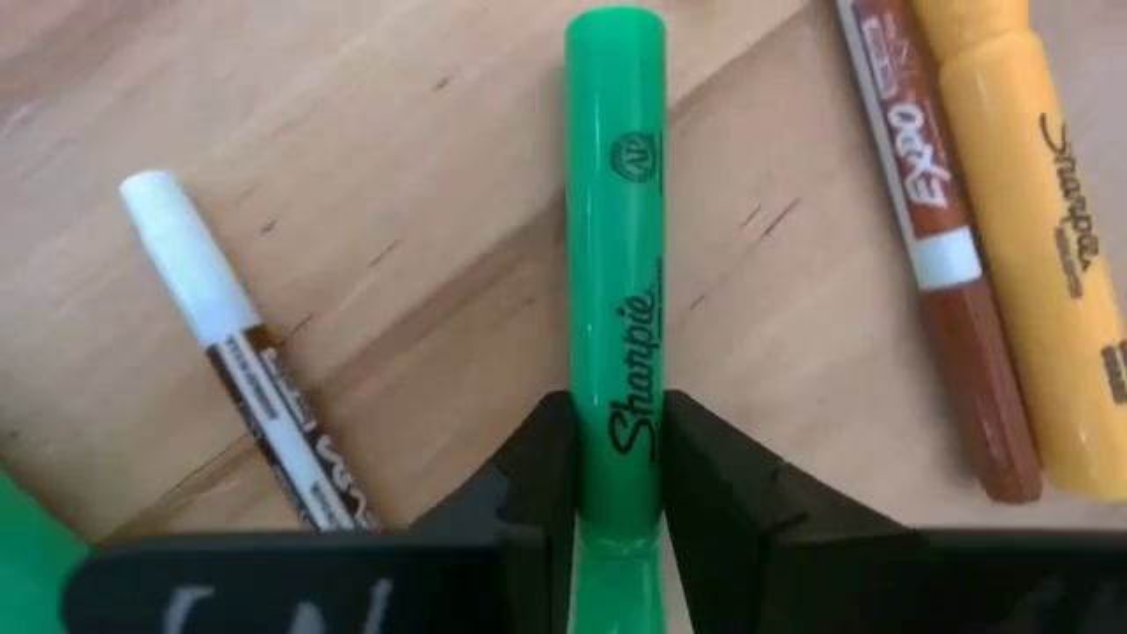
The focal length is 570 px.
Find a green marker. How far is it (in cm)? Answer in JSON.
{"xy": [617, 265], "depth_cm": 8.7}
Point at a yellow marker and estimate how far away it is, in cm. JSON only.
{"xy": [1039, 247], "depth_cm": 10.4}
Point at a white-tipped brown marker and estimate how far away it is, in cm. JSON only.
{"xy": [247, 379], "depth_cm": 8.7}
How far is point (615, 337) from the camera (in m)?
0.087
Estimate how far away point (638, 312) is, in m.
0.088
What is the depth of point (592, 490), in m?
0.090
